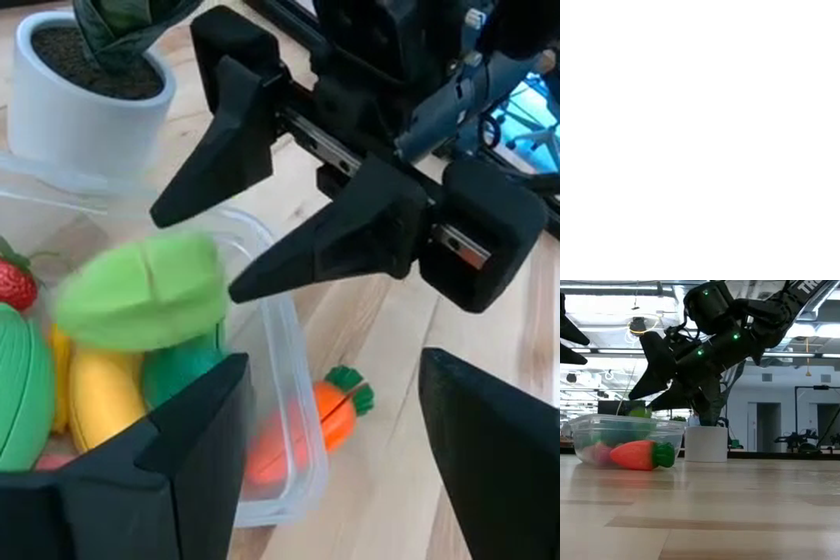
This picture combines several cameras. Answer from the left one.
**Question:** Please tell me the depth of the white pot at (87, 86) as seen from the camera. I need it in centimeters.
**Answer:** It's roughly 29.7 cm from the lens.

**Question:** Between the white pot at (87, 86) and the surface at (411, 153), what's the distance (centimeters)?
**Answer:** Around 19.7 cm, point to point.

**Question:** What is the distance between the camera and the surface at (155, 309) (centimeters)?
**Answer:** Depth: 20.9 cm.

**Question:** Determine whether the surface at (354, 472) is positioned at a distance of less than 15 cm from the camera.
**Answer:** no

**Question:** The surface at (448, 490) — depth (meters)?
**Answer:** 0.090 m from the camera.

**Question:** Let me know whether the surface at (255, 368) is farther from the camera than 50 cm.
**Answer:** no

